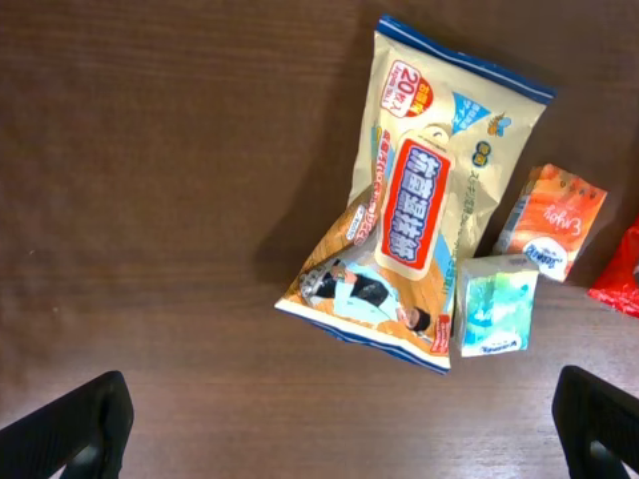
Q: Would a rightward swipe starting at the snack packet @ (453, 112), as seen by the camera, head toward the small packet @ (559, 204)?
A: Yes.
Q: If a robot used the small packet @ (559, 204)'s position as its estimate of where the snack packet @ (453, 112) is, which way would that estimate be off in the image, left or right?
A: Right.
